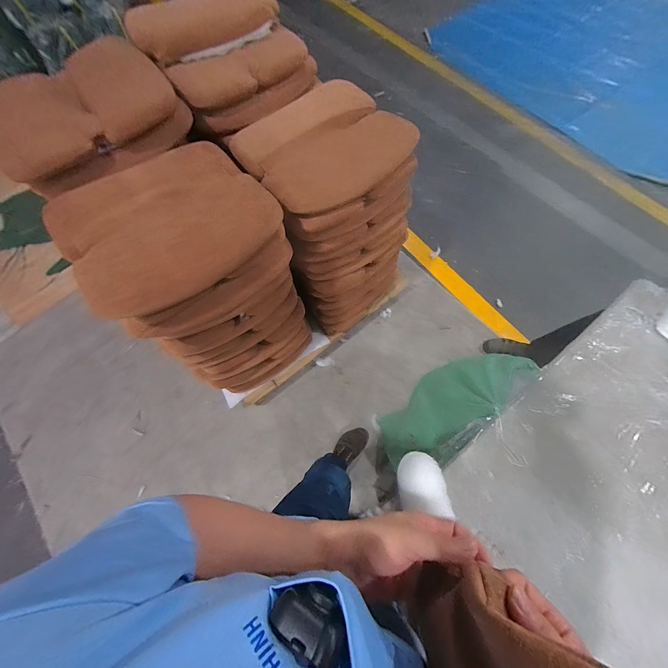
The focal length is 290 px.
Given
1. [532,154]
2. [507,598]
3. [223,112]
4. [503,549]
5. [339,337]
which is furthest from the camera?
[532,154]

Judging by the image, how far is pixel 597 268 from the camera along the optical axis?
1396mm

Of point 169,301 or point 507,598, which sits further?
point 169,301

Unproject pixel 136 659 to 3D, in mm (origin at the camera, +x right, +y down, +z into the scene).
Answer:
(-103, 169, 149)

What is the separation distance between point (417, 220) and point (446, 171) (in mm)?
520

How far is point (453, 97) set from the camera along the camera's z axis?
2136 mm

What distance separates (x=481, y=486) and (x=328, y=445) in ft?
2.82

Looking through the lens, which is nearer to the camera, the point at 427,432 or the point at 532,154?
the point at 427,432

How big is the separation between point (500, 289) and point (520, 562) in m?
1.42

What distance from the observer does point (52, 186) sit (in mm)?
691

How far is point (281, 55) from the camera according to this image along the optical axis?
831 mm

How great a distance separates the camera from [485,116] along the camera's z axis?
216.4 centimetres

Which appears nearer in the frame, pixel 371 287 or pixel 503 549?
pixel 503 549

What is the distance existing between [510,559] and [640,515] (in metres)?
0.26

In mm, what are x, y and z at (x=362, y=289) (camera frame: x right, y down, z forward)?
(124, -191, 1230)

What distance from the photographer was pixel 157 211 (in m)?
0.64

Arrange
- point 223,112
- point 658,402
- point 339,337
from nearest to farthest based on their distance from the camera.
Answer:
point 658,402, point 223,112, point 339,337

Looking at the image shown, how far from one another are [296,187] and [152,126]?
0.41 metres

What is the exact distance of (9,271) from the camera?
1.62 metres

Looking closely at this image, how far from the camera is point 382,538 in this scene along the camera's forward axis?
0.912ft

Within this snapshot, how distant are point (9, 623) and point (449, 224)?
6.289ft

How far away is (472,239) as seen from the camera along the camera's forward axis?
163.4cm

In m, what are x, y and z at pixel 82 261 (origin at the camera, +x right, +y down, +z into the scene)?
(-0.535, -0.154, 0.609)
